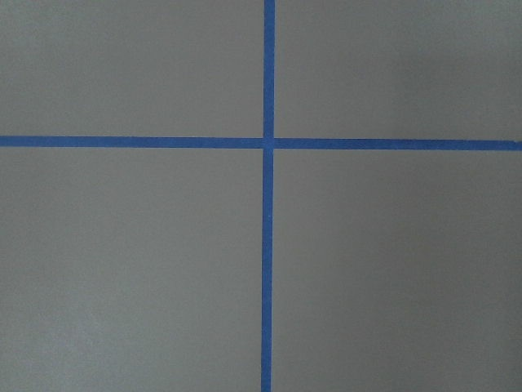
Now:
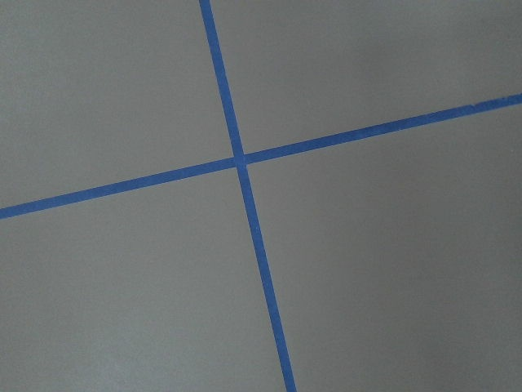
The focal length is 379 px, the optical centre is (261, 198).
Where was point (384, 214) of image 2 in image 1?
[400, 231]
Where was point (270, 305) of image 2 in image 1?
[264, 296]
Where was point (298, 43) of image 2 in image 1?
[356, 36]
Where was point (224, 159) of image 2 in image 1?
[253, 138]
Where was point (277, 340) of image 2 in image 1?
[263, 332]
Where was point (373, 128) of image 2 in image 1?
[410, 142]
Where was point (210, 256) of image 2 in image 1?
[215, 234]
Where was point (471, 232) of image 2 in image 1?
[481, 268]
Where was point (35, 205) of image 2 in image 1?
[46, 140]
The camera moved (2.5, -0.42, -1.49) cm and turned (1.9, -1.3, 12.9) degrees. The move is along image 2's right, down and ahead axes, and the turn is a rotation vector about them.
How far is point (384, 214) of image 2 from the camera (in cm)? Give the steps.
Same point in image 1: (400, 231)
Lens distortion: small
Corrected for the turn = (400, 231) rotated by (-1.9, 1.3, -12.9) degrees = (415, 211)
Disparity in x = 415 - 384 = 31 px
Pixels from centre = 415 - 261 = 154 px
Depth = (focal length * move right - pixels from centre * move ahead) / disparity = (379 * 2.5 - 154 * (-1.49)) / 31 = (947.5 - (-229.46)) / 31 = 1176.96 / 31 = 38.0 cm
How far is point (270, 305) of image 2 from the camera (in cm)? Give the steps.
Same point in image 1: (264, 296)
Lens distortion: small
Corrected for the turn = (264, 296) rotated by (-1.9, 1.3, -12.9) degrees = (296, 305)
Disparity in x = 296 - 270 = 26 px
Pixels from centre = 296 - 261 = 35 px
Depth = (focal length * move right - pixels from centre * move ahead) / disparity = (379 * 2.5 - 35 * (-1.49)) / 26 = (947.5 - (-52.15)) / 26 = 999.65 / 26 = 38.4 cm
